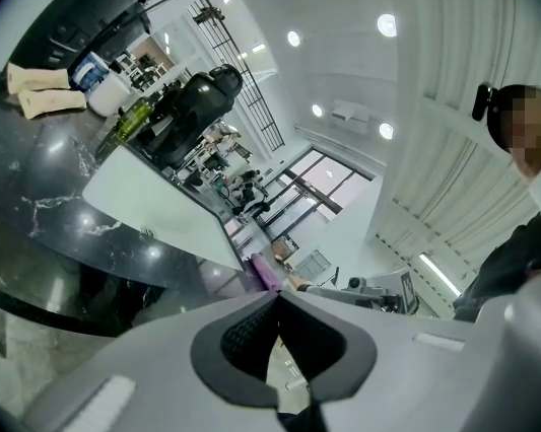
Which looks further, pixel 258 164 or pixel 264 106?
pixel 258 164

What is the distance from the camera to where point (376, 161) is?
4.207m

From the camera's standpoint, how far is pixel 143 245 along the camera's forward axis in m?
0.183

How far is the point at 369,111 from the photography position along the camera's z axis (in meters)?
3.357

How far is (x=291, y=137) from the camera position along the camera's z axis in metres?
6.729

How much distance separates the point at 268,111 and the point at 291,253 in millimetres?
5381

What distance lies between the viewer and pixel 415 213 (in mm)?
2026

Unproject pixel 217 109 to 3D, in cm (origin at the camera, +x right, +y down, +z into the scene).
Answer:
(-31.6, -63.3, 77.4)

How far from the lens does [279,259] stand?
13.668ft

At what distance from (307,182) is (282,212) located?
1569mm

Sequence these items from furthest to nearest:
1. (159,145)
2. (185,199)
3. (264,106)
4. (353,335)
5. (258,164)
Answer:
(258,164), (264,106), (159,145), (185,199), (353,335)

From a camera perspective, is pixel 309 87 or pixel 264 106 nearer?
pixel 309 87

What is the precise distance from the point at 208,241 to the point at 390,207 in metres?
3.218

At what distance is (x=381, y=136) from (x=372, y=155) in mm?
874

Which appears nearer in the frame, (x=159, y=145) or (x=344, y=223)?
(x=159, y=145)

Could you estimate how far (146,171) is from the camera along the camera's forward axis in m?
0.353

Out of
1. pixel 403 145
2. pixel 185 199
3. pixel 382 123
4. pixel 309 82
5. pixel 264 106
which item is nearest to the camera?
pixel 185 199

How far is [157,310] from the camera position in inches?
5.64

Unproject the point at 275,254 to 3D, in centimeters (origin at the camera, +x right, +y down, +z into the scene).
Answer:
(14.0, 107.5, 423.6)

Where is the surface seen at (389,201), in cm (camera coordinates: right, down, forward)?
(206.1, -25.5, 224.3)

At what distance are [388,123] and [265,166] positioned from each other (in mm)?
4800

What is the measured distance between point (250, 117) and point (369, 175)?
16.214 feet

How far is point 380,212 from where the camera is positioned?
2.583 metres
